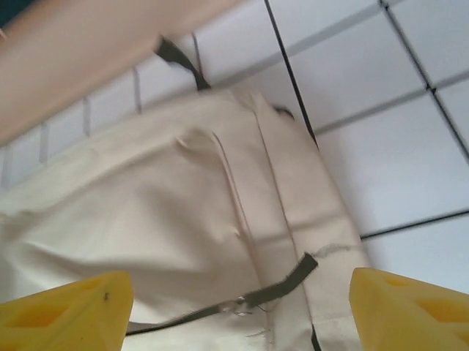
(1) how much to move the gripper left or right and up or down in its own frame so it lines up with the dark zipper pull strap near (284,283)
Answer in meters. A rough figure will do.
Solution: Right by 0.03 meters; down by 0.06 meters.
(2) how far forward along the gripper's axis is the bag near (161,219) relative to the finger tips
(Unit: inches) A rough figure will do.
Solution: 5 inches.
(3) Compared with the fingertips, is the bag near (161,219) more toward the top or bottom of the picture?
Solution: Top.
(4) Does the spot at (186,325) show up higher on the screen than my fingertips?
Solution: No.
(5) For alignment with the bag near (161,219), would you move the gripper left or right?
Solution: Left.
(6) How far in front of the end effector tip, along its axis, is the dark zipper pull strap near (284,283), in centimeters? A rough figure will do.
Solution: 6 centimeters.
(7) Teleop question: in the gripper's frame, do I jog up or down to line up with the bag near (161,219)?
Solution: Down.
